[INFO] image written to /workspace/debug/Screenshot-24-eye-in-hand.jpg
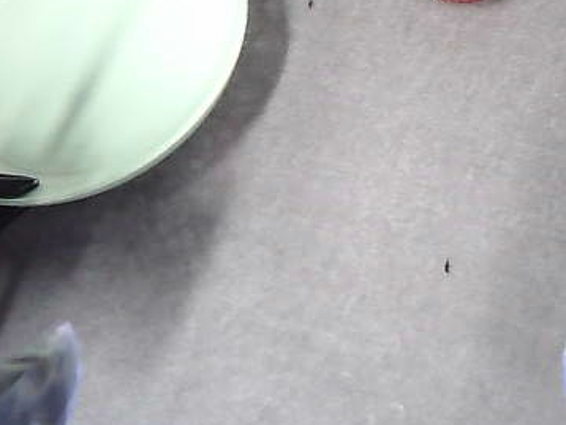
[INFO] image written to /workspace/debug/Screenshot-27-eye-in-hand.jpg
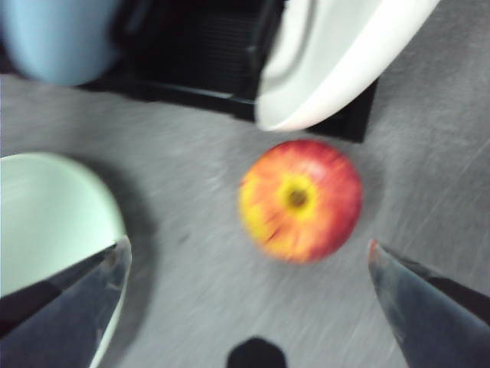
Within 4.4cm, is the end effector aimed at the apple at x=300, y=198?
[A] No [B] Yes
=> B
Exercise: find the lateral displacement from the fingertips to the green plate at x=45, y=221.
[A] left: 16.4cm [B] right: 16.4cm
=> A
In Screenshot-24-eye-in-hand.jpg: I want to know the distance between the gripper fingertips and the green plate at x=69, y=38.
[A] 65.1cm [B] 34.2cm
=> B
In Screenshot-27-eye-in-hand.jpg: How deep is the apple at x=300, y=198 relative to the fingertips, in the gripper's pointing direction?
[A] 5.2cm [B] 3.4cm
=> A
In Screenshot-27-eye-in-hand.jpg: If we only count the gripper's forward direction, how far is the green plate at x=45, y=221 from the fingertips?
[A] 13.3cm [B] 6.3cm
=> A
